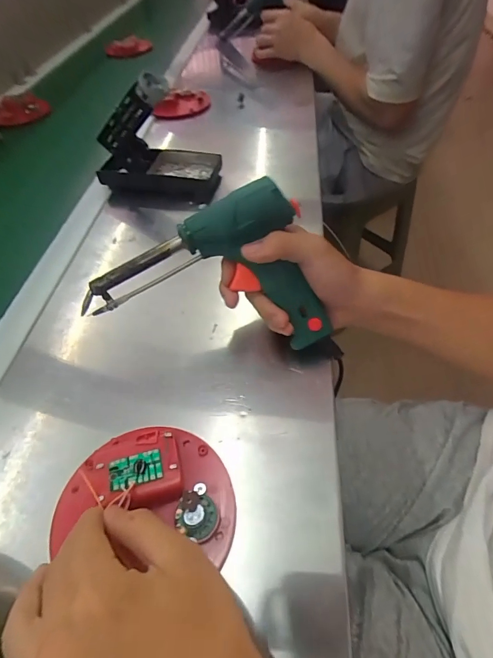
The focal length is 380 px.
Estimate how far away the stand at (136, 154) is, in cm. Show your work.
Edges: (150, 72), (150, 195)
Real size ≈ 16.8 cm
Size in pixels = 195 - 72 = 123 px
Depth = focal length * real size / size in pixels = 380 * 16.8 / 123 = 51.9 cm
